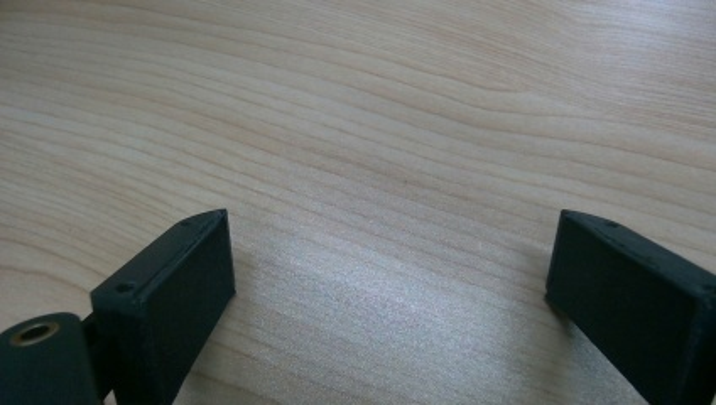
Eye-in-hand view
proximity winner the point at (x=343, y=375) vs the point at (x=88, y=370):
The point at (x=88, y=370).
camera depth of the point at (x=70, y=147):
0.125 m.
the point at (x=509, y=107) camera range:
0.131 m.
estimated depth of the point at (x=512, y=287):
0.102 m.
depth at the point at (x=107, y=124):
0.130 m.
